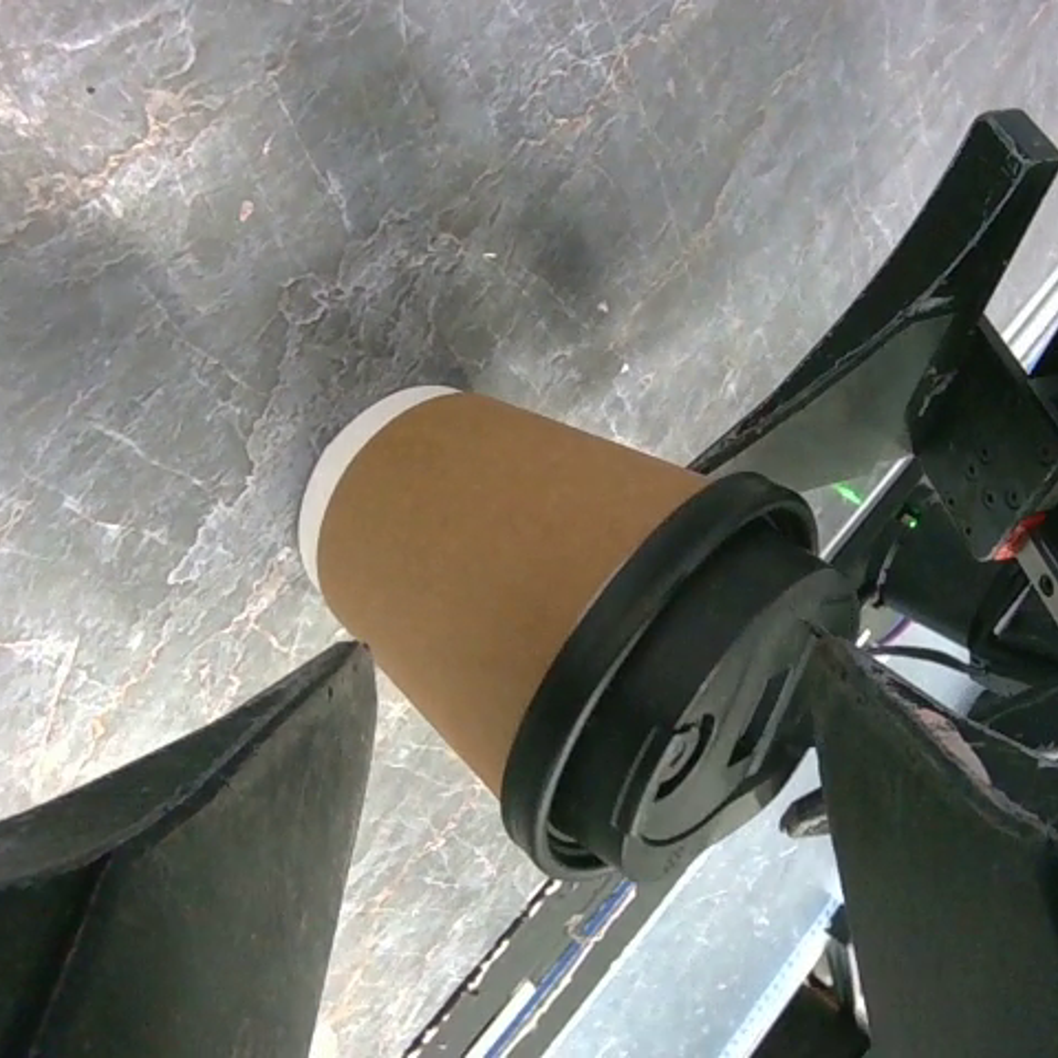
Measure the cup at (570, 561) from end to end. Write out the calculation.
True span ≈ 12.0 cm
Opposite edges: (432, 388), (765, 804)
Span in pixels = sqrt((765 - 432)^2 + (804 - 388)^2) = 533 px
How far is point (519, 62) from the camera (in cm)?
20.6
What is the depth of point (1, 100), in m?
0.14
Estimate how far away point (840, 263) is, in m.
0.35
